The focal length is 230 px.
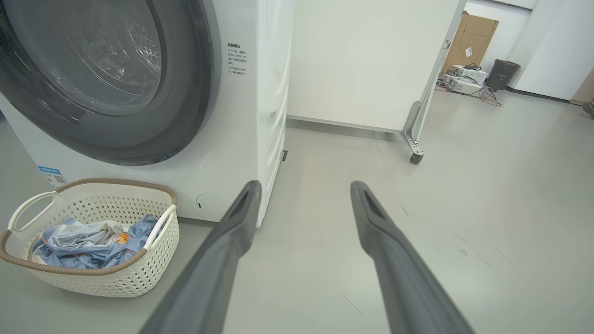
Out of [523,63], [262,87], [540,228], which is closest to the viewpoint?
[262,87]

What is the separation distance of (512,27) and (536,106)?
0.97 m

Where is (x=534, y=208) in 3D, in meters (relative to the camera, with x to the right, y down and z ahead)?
(0.919, 0.101, 0.832)

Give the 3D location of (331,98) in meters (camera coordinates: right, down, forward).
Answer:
(0.155, -0.378, 1.016)

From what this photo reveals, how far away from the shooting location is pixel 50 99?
1.341 feet

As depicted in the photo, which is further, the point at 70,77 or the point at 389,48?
the point at 389,48

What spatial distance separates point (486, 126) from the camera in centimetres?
147.4

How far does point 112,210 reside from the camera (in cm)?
55.6

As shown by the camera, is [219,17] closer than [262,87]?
Yes

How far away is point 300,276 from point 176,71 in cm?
48.6

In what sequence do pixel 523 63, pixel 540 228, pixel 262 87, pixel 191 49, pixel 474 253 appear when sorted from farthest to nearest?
pixel 523 63 > pixel 540 228 > pixel 474 253 > pixel 262 87 > pixel 191 49

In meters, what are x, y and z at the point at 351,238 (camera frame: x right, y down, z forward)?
(0.158, 0.159, 0.645)

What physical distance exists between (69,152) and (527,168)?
5.812 ft

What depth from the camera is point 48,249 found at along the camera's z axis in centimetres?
43.2

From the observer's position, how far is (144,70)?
423 mm

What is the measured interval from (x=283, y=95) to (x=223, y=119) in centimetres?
35.8

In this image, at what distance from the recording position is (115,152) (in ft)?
1.45

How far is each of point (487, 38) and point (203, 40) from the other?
10.784 ft

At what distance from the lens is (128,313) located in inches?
17.34

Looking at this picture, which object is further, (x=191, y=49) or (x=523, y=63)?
(x=523, y=63)

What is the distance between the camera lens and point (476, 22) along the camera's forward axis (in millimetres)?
2281

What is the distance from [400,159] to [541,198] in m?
0.59

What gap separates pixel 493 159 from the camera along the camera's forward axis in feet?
3.65
